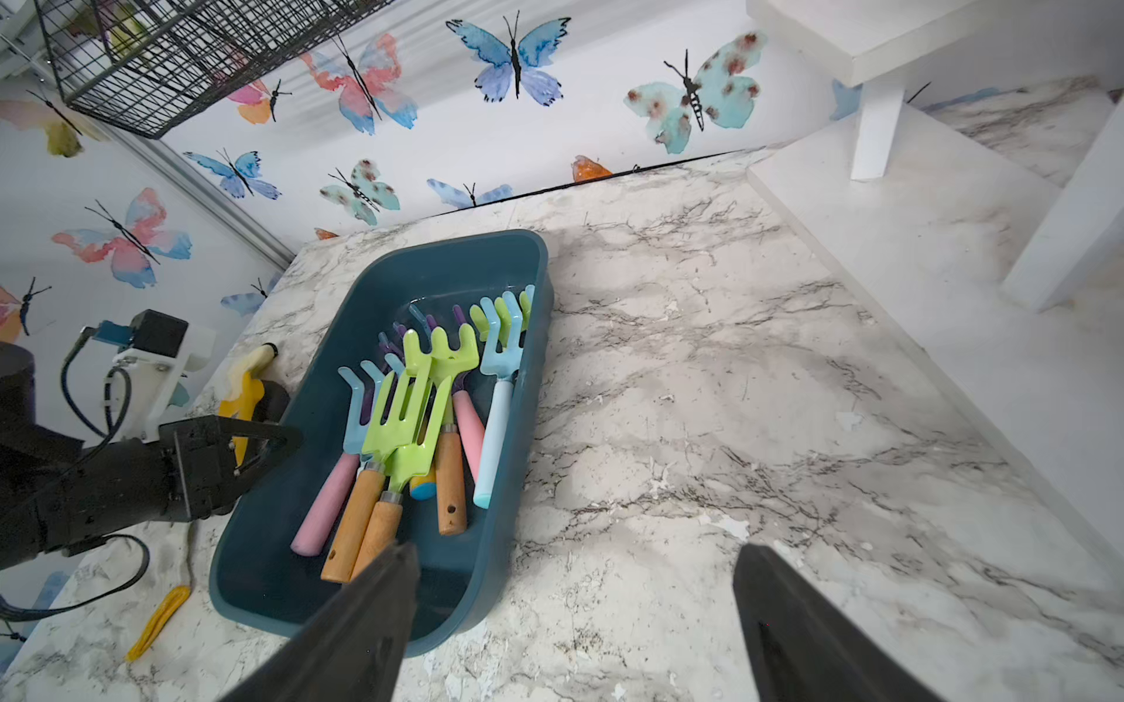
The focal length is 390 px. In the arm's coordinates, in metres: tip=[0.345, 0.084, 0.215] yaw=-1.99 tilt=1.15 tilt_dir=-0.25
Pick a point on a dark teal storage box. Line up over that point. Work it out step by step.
Dark teal storage box: at (267, 586)
Going straight down, the gripper lands at: (680, 636)
Offset right in the image ≈ -0.317 m
Offset up in the image ≈ 0.031 m
Image right, in the arm's axes = (cos(yaw), sin(yaw)) = (cos(-1.99), sin(-1.99)) = (-0.407, -0.913)
Image up, in the arm's axes = (-sin(yaw), cos(yaw)) = (0.913, -0.407)
Move = offset right × image right + offset up × image up = -0.317 × (-0.407, -0.913) + 0.031 × (0.913, -0.407) = (0.157, 0.277) m
Target = tip + move = (0.345, 0.084) + (0.157, 0.277) = (0.502, 0.361) m
Distance to move = √(0.157² + 0.277²) = 0.318 m
Lined up already (within 0.02 m)? 0.318 ≥ 0.02, so no
